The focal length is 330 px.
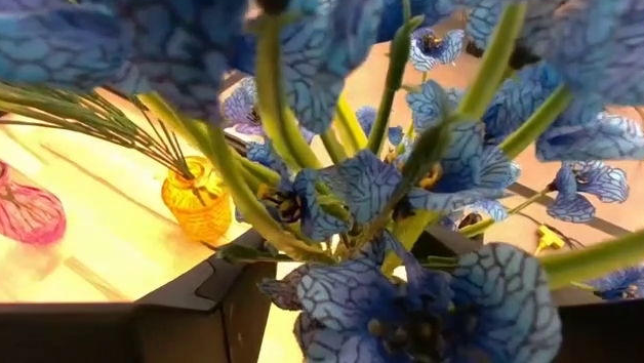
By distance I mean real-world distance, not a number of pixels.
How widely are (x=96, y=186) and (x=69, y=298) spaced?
15.8cm

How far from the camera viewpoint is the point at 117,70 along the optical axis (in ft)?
0.204

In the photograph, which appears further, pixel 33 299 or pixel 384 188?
pixel 33 299

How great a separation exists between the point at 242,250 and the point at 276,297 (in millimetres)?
17

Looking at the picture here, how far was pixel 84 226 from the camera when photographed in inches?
16.37

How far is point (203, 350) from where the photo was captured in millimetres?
52

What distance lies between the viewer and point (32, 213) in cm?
36.1

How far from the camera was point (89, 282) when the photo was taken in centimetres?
37.3

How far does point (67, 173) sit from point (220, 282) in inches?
20.65

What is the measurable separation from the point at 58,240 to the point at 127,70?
0.450m

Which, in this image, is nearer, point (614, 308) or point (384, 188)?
point (614, 308)

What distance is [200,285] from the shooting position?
0.063 metres

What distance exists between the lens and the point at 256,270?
0.081m

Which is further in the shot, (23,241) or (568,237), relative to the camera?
(568,237)

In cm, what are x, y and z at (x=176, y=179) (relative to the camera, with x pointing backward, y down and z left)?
(-35.6, -0.2, 15.5)

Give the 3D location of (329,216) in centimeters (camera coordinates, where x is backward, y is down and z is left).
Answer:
(-8.6, 0.9, -0.2)

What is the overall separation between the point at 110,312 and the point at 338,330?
0.144 feet

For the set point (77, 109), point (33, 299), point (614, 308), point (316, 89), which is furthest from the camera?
point (33, 299)

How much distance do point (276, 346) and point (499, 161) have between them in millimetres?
329

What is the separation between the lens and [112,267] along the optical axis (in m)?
0.385

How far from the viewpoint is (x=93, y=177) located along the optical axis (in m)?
0.463

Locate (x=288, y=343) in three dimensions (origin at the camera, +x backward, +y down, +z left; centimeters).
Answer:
(-34.7, 16.7, 3.5)

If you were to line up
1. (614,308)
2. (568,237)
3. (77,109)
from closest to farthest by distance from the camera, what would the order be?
1. (614,308)
2. (77,109)
3. (568,237)
